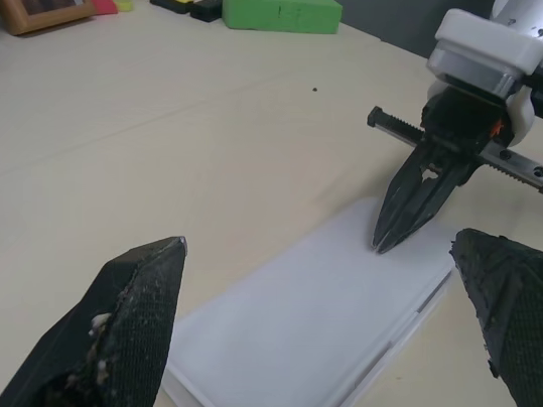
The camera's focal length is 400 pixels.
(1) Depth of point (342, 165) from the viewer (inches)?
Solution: 15 inches
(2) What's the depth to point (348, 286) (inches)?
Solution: 10 inches
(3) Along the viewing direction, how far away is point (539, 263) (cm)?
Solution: 7 centimetres
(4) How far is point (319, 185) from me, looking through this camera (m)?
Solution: 0.34 metres
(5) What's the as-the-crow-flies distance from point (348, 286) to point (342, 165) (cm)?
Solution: 15 centimetres
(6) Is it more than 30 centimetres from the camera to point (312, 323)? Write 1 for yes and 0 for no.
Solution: 0
